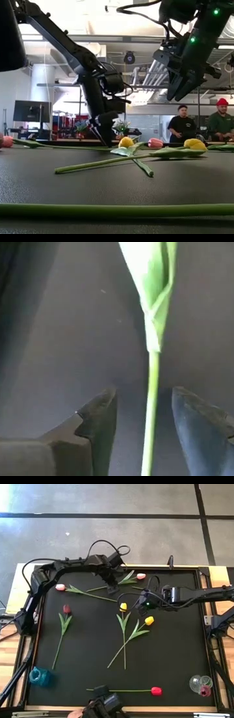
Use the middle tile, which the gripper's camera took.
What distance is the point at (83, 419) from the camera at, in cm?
6.9
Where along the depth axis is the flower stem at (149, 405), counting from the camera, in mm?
107
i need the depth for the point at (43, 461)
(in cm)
3.7
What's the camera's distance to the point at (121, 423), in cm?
11.0
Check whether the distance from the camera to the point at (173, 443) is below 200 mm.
Yes.
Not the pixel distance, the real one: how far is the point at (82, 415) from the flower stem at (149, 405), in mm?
45
